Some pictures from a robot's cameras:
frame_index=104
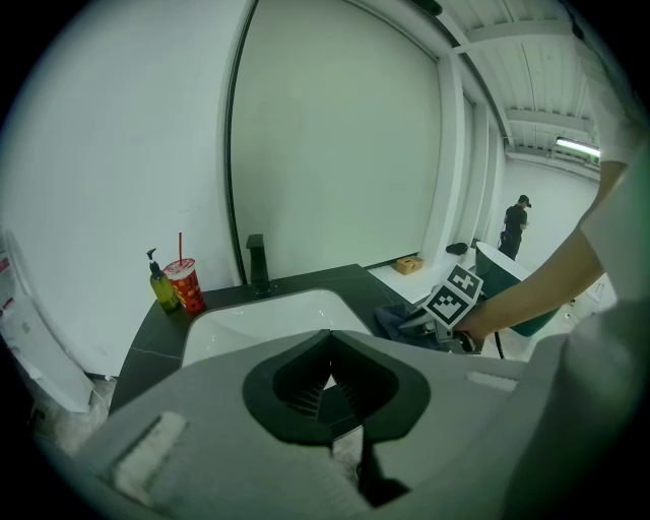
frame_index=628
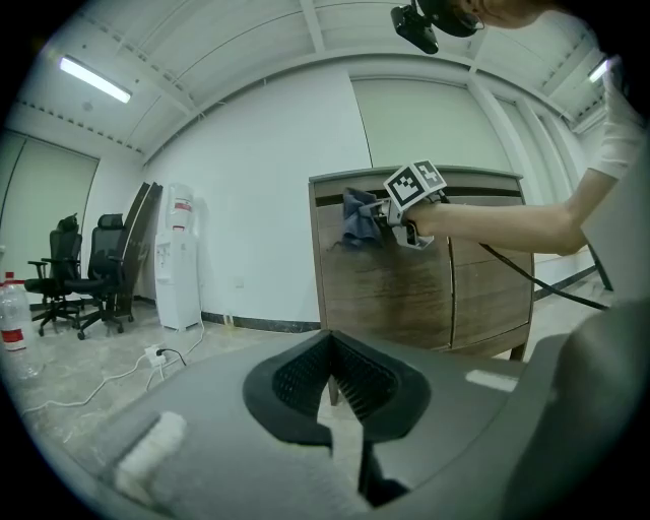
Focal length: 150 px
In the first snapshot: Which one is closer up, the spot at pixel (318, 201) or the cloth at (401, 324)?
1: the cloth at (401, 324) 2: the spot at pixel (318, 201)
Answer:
1
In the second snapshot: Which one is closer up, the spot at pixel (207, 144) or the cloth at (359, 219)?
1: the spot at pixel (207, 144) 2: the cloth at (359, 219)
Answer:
2
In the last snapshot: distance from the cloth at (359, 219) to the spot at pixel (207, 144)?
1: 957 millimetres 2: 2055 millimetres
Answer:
2
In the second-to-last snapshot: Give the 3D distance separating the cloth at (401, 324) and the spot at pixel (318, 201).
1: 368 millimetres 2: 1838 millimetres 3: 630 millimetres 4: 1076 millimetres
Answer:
3
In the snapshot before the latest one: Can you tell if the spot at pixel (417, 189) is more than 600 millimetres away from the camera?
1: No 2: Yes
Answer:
2
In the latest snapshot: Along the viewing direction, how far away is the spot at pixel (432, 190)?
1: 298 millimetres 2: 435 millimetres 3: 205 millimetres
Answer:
3
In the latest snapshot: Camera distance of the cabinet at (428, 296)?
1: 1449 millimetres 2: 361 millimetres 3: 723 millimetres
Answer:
2
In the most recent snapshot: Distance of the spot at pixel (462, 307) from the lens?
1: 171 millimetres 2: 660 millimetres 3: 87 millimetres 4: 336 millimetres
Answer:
4
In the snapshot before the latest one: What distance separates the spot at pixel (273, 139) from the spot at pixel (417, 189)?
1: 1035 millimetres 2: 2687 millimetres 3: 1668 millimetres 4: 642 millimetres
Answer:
1
